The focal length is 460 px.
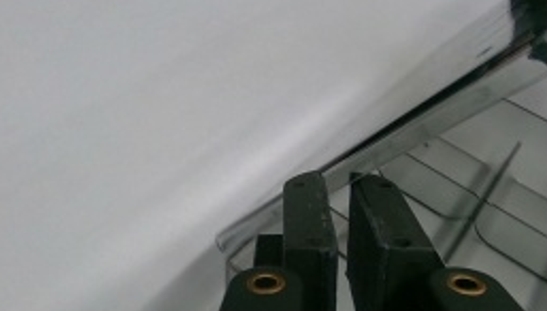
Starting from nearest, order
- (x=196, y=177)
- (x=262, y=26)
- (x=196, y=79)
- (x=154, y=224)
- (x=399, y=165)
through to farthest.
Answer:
1. (x=154, y=224)
2. (x=196, y=177)
3. (x=399, y=165)
4. (x=196, y=79)
5. (x=262, y=26)

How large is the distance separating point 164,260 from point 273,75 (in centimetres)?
15.8

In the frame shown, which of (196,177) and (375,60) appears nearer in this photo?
(196,177)

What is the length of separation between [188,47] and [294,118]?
0.099m

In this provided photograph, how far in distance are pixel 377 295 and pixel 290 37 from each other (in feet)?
0.991

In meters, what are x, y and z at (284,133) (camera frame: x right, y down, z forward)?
(0.007, -0.013, 0.278)

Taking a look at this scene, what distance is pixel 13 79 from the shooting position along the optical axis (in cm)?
28.6

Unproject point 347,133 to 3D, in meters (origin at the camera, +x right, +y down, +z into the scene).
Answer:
(0.046, -0.014, 0.284)

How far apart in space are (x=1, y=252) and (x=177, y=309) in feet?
0.269

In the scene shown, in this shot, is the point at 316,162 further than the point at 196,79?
No

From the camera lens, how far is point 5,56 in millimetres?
301

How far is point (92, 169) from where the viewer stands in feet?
0.795

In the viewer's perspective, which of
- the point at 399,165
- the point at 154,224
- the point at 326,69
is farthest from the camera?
the point at 326,69

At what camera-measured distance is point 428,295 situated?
0.069 m

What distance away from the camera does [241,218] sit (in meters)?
0.229

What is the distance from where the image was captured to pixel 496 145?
0.292 meters

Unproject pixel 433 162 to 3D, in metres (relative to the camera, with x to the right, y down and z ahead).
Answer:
(0.096, 0.004, 0.272)

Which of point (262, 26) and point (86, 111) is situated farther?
point (262, 26)

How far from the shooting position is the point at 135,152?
0.254 metres

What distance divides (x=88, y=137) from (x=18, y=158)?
3.6cm

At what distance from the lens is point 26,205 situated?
0.730 feet

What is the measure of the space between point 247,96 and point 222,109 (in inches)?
0.84

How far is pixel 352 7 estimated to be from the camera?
40.4cm
